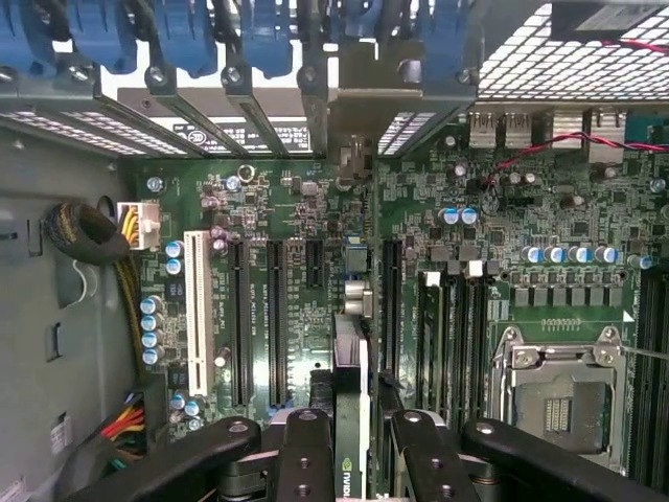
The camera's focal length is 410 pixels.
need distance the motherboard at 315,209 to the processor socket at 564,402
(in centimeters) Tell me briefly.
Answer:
About 17.6 centimeters, straight-line.
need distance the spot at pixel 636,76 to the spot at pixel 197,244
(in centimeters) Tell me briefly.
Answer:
About 19.9 centimeters, straight-line.
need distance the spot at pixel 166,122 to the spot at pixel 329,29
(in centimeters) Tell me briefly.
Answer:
About 7.4 centimeters, straight-line.
